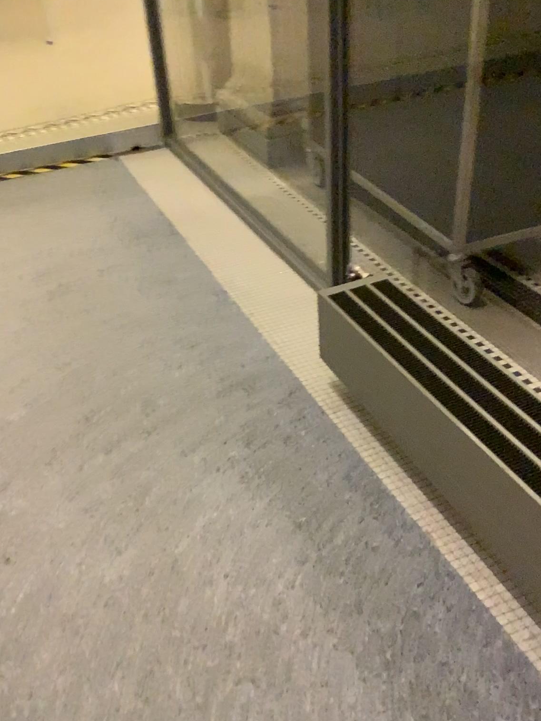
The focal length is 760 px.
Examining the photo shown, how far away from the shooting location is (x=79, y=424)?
204 centimetres

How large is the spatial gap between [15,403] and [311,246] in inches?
48.5

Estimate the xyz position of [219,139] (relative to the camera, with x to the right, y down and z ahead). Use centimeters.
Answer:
(-27, -117, 402)

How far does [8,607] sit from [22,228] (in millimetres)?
2050

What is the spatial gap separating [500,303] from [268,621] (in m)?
1.47

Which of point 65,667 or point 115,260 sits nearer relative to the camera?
point 65,667

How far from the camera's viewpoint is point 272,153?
3.62m

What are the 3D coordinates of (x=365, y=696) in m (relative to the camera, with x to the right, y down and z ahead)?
(0.17, 0.59, 1.33)

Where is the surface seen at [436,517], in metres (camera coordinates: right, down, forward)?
(0.36, 0.35, 1.67)

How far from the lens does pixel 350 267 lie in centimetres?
257

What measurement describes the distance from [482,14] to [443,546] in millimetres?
1384

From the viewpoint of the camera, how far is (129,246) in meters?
2.96

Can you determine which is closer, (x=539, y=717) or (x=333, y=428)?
(x=539, y=717)

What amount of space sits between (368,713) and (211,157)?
9.82ft

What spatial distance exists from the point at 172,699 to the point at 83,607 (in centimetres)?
30

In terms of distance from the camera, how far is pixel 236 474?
183cm

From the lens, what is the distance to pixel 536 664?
135cm

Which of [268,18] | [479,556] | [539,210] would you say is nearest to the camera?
[479,556]

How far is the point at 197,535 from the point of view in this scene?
1.67m

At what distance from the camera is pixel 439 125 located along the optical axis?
90.6 inches

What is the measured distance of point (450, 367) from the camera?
1627 mm

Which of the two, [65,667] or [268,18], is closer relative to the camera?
[65,667]

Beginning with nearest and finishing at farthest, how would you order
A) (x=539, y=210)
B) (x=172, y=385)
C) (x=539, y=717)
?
(x=539, y=717) → (x=172, y=385) → (x=539, y=210)
